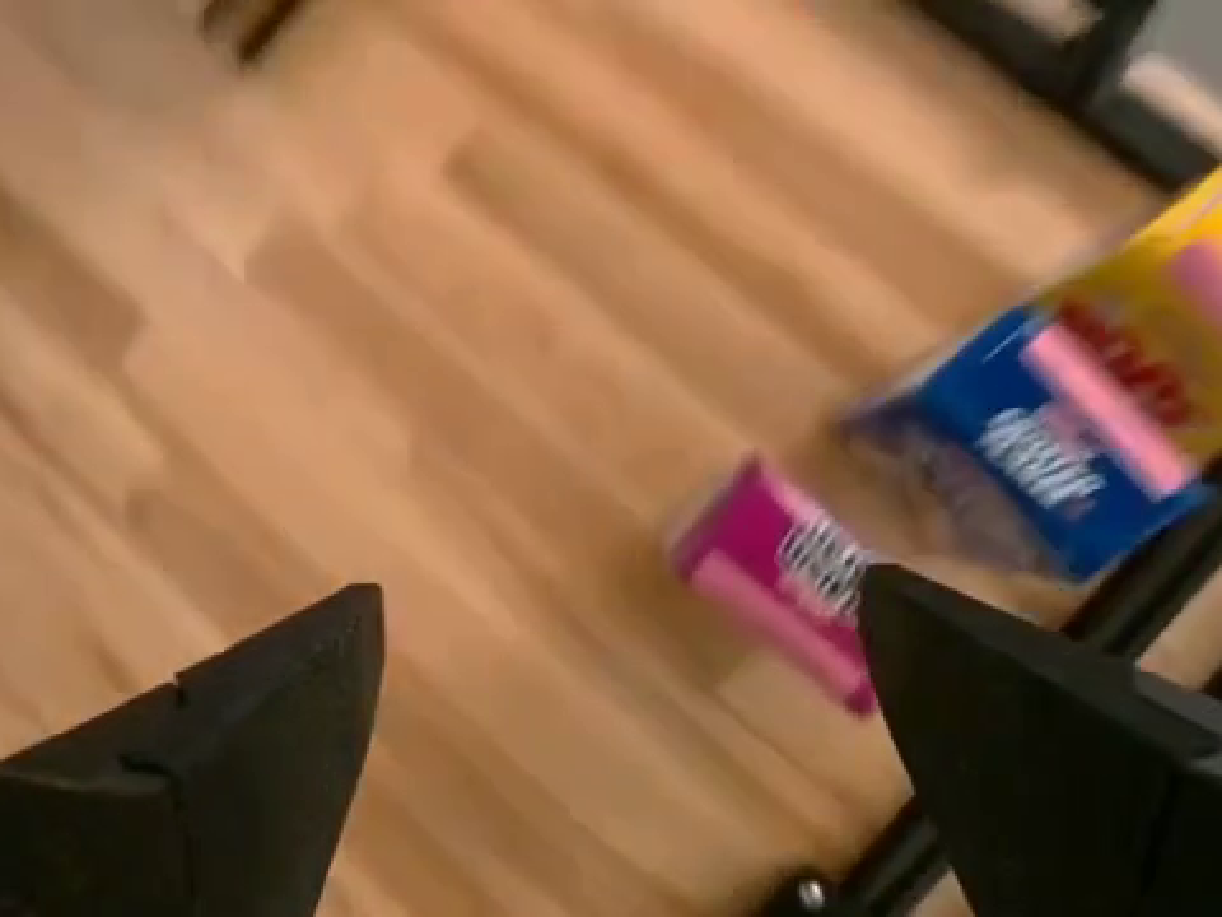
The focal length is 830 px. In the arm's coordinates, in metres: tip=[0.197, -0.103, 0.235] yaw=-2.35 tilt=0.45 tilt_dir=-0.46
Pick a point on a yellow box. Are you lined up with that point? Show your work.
Yellow box: pixel (1205, 309)
Where the gripper would land: (658, 542)
Gap right in the picture ≈ 0.152 m
Gap up in the picture ≈ 0.068 m
Picture right, in the arm's axes = (cos(yaw), sin(yaw)) = (cos(-2.35), sin(-2.35)) = (-0.703, -0.711)
Picture up, in the arm's axes = (-sin(yaw), cos(yaw)) = (0.711, -0.703)
Move = gap right × picture right + gap up × picture up = 0.152 × (-0.703, -0.711) + 0.068 × (0.711, -0.703) = (-0.059, -0.156) m
Target = tip + move = (0.197, -0.103) + (-0.059, -0.156) = (0.138, -0.259) m
Length of the move = √((-0.059)² + (-0.156)²) = 0.167 m
Lined up (within 0.02 m)? 0.167 ≥ 0.02, so no
